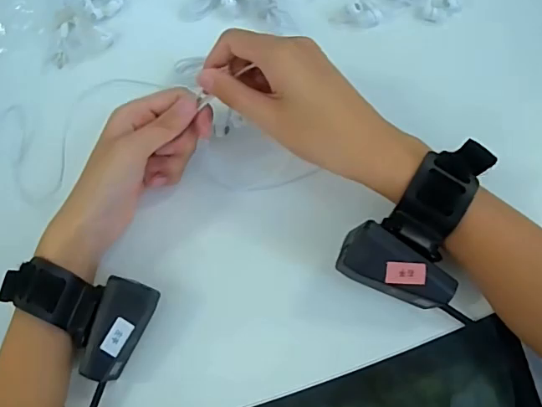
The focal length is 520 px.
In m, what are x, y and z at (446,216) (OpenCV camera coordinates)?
(0.097, 0.006, 0.273)

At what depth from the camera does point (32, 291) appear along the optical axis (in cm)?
28.4

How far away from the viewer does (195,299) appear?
0.34 metres

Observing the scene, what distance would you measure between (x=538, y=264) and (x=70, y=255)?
10.79 inches

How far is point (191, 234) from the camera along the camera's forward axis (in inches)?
13.72

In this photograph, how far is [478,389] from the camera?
1.339ft

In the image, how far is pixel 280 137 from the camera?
29.4 centimetres

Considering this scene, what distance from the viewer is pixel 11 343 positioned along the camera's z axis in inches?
11.28

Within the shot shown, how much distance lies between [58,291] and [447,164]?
23.9 cm

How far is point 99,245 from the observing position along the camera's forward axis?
31.1cm

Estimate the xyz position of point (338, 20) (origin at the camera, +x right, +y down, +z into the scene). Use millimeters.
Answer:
(54, -144, 386)

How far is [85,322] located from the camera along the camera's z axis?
29.9 centimetres

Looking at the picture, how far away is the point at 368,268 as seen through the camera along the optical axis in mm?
284

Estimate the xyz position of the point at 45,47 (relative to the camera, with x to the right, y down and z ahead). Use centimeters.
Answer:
(-20.0, -14.2, 41.6)
